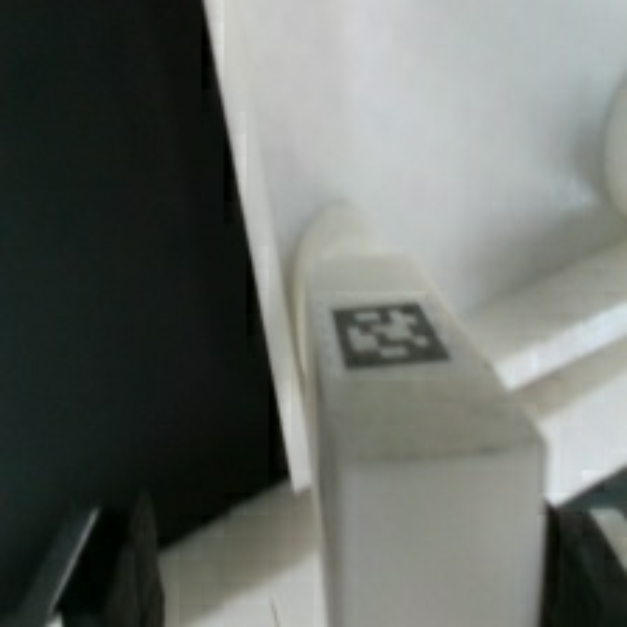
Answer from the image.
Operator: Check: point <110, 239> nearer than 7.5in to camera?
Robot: yes
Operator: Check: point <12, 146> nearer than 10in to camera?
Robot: yes
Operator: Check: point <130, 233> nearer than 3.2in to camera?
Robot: no
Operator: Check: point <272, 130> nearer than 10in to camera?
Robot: yes
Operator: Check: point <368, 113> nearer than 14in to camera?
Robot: yes
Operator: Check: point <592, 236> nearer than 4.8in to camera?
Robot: no
